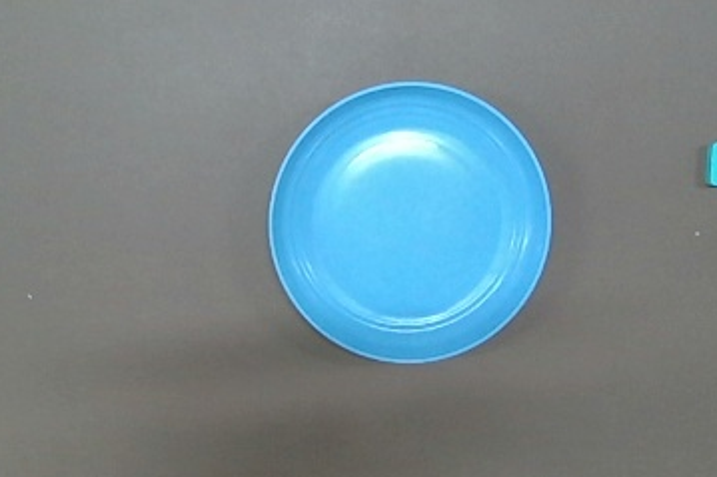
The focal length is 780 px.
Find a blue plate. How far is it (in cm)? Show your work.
Pixel: (410, 204)
Edges: (270, 222), (550, 222)
Size in the image = 550 - 270 = 280 px
Real size: about 19.6 cm
Depth = focal length * real size / size in the image = 780 * 19.6 / 280 = 54.6 cm
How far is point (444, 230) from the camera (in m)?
0.56
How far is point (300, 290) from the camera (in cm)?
54.9
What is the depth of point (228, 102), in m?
0.55
